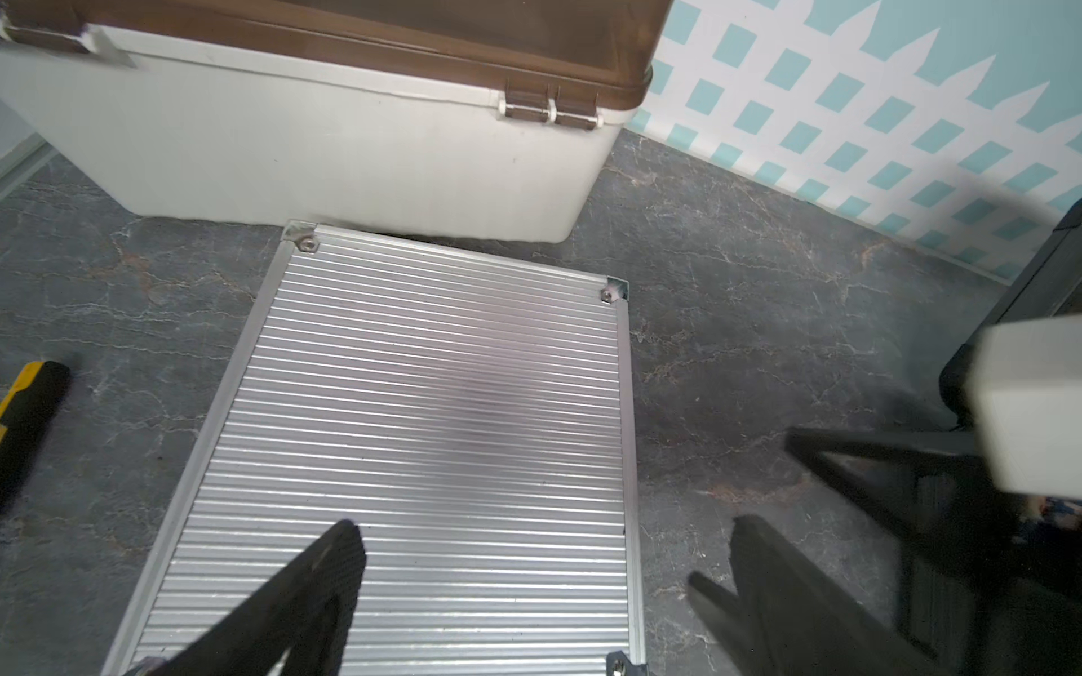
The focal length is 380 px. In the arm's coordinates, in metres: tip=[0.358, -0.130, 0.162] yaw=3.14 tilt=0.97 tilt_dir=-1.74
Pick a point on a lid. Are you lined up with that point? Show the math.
Lid: at (486, 57)
Spot straight below the gripper: (486, 540)
Error right in the image ≈ -0.027 m
Error up in the image ≈ 0.191 m
Image right, in the arm's axes = (cos(yaw), sin(yaw)) = (cos(3.14), sin(3.14)) = (-1.000, 0.002)
Image up, in the arm's axes = (-sin(yaw), cos(yaw)) = (-0.002, -1.000)
Move = error right × image right + error up × image up = -0.027 × (-1.000, 0.002) + 0.191 × (-0.002, -1.000) = (0.027, -0.191) m
Target = tip + move = (0.358, -0.130) + (0.027, -0.191) = (0.385, -0.321) m
Length of the move = √(0.027² + (-0.191)²) = 0.193 m
Lined up (within 0.02 m)? 0.193 ≥ 0.02, so no
